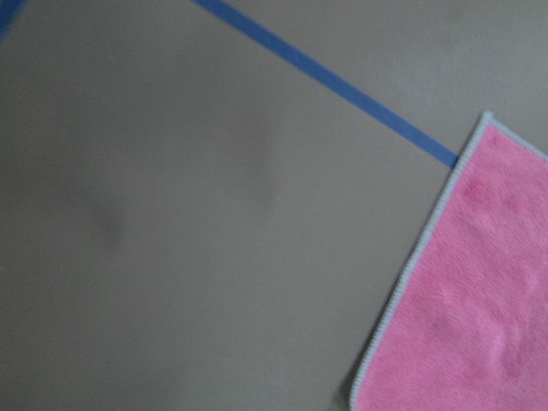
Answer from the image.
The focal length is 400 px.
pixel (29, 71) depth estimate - 19.9 centimetres
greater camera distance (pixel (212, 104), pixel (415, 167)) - pixel (415, 167)
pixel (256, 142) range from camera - 23.1 centimetres
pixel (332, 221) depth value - 24.7 centimetres
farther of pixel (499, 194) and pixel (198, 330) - pixel (499, 194)
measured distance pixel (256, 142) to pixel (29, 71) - 12.1 centimetres
